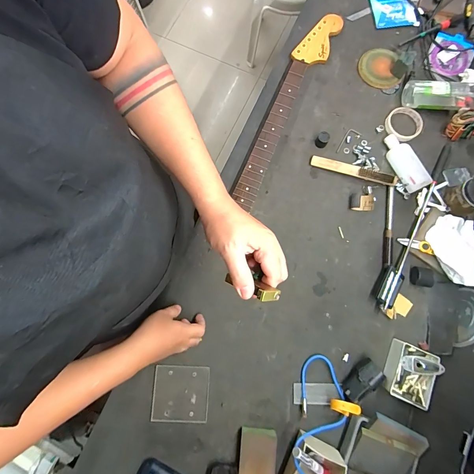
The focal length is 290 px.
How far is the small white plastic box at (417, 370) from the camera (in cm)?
58.7
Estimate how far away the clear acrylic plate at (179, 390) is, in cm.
60.3
